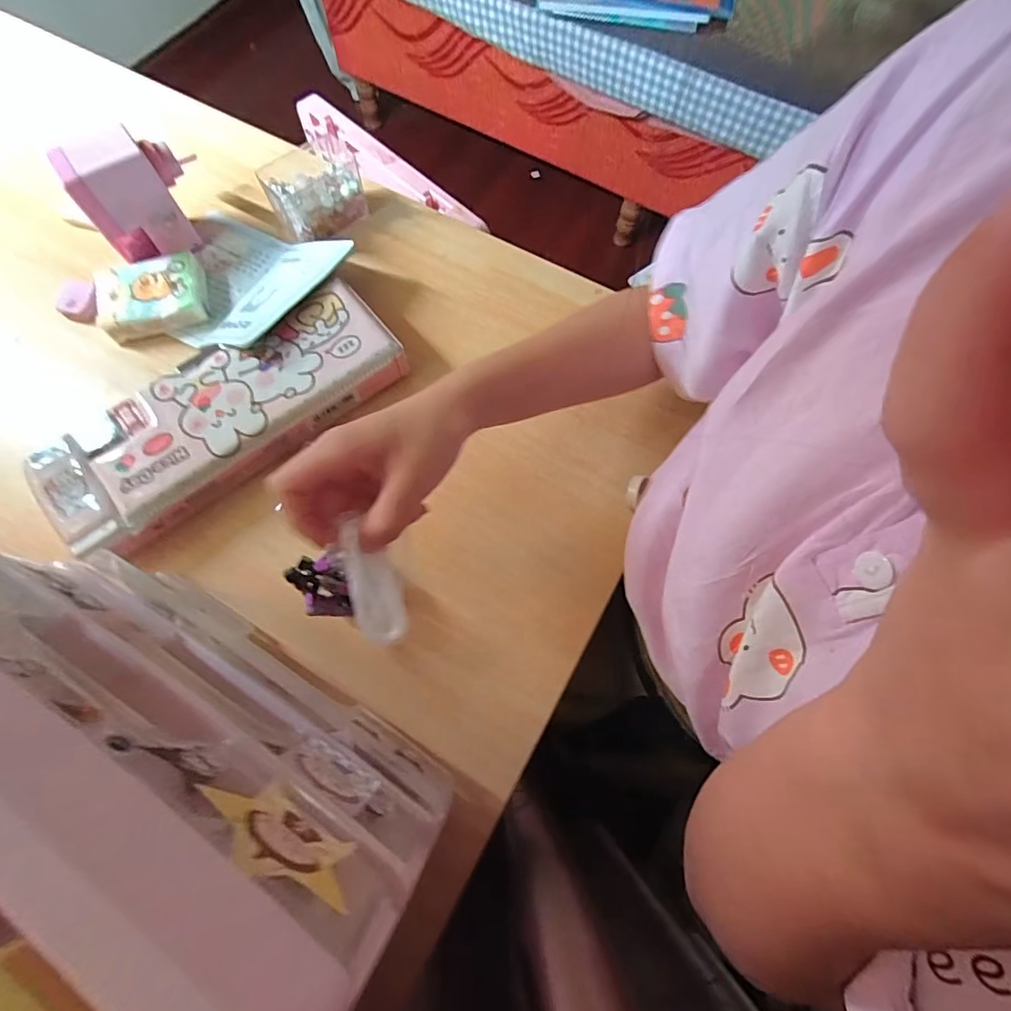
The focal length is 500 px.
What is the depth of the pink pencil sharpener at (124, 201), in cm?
36.9
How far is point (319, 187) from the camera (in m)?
0.384
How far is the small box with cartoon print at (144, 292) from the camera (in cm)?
37.8
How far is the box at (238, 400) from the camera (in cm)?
34.1
